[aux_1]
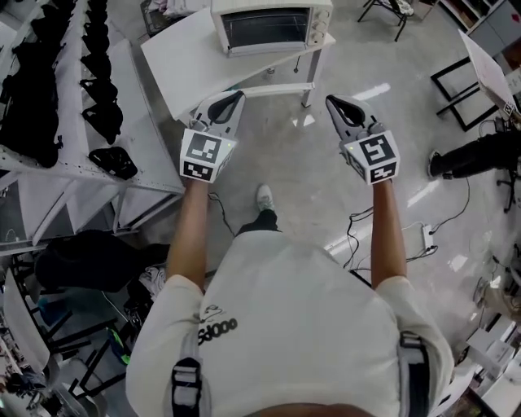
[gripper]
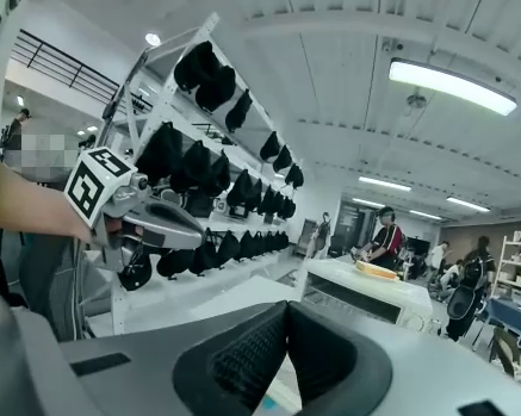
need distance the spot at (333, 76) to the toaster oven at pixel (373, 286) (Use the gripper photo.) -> 2.32m
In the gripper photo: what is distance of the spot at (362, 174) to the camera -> 4.31m
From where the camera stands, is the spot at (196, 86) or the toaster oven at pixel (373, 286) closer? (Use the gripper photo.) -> the toaster oven at pixel (373, 286)
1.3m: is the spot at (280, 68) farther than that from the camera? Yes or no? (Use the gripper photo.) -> yes
